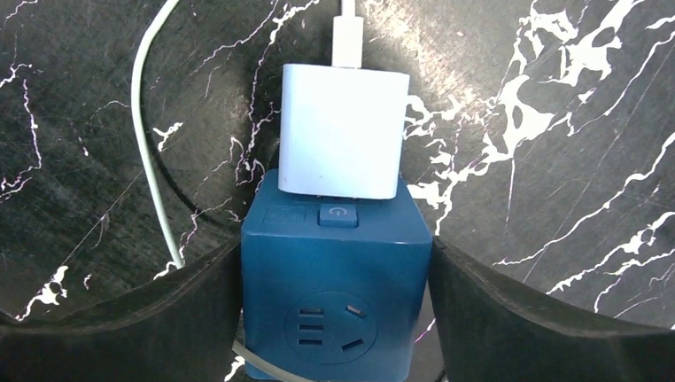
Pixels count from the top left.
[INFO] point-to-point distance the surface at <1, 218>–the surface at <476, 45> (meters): 0.22
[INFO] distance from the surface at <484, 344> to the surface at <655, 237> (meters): 0.15
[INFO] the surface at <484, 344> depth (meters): 0.09
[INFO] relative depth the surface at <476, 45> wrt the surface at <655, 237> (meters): -0.03
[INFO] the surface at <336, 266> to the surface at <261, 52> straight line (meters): 0.09
